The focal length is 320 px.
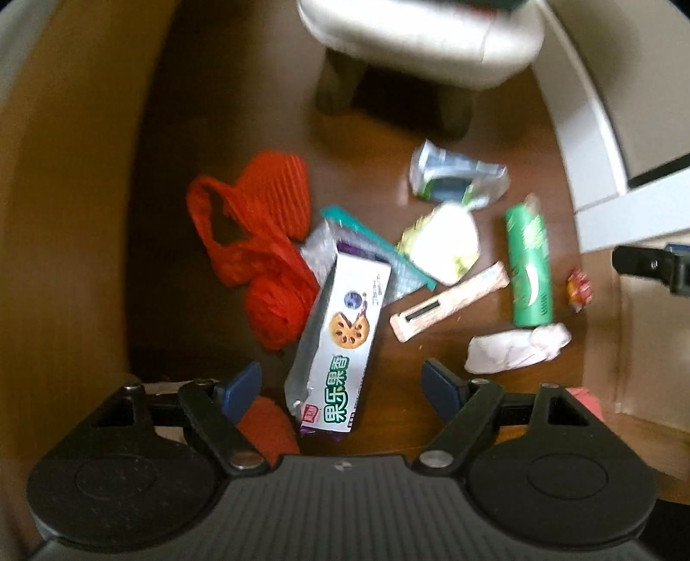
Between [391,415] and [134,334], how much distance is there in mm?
311

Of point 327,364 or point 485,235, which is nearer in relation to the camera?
point 327,364

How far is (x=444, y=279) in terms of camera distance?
33.1 centimetres

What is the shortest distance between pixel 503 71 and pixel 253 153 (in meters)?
0.27

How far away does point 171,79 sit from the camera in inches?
12.59

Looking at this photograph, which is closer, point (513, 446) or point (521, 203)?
point (513, 446)

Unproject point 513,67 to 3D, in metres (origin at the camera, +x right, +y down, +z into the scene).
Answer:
(0.141, -0.187, 0.200)

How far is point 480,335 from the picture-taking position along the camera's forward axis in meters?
0.35

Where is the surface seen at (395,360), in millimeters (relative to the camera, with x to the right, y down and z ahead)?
(52, 78, 341)

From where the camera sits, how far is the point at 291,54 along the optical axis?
0.34 m

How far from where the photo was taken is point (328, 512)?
0.05 m

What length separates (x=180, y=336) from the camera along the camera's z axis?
324 mm

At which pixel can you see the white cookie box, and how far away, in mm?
[340, 341], 283 mm

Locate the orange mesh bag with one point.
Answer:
[264,259]

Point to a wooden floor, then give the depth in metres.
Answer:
(207, 108), 0.325 metres

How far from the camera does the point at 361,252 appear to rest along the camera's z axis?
32.9 centimetres

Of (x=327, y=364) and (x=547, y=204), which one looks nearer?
(x=327, y=364)

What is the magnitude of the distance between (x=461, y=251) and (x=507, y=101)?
26.1 centimetres

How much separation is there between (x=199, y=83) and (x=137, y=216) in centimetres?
18.9

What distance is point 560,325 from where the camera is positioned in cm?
35.2
